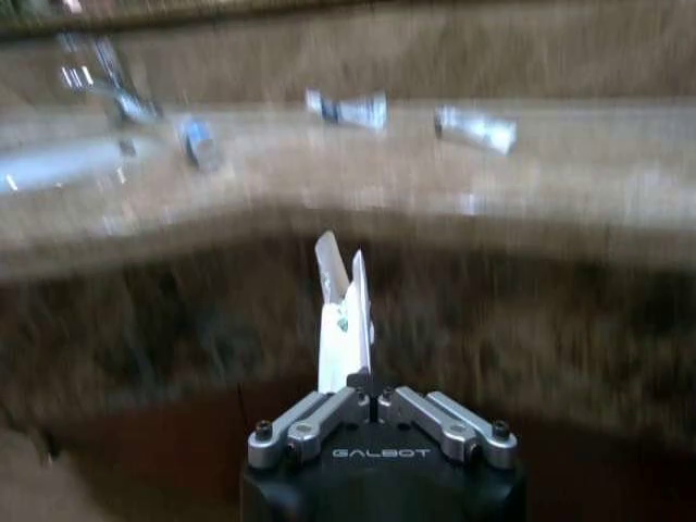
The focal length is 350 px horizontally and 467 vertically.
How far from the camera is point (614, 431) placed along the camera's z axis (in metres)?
0.389

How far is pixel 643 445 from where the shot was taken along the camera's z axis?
0.395 m

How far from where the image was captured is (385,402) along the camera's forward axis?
164mm
